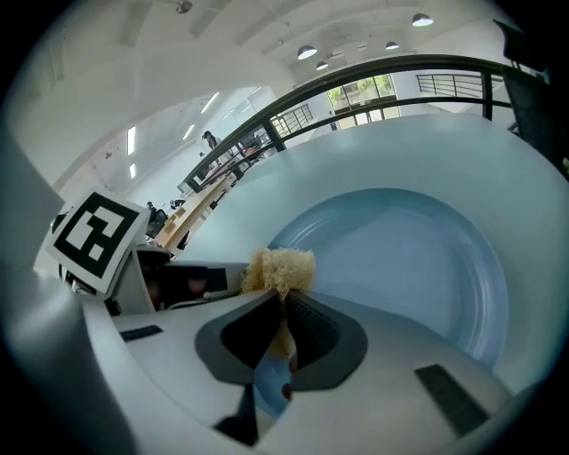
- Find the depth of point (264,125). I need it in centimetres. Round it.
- about 80 centimetres
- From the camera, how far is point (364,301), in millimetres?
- about 97 millimetres
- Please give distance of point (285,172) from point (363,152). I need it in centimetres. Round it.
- about 24 centimetres
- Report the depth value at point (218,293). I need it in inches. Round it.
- about 4 inches
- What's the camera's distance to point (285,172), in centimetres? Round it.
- about 42 centimetres
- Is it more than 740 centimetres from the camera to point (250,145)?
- nope
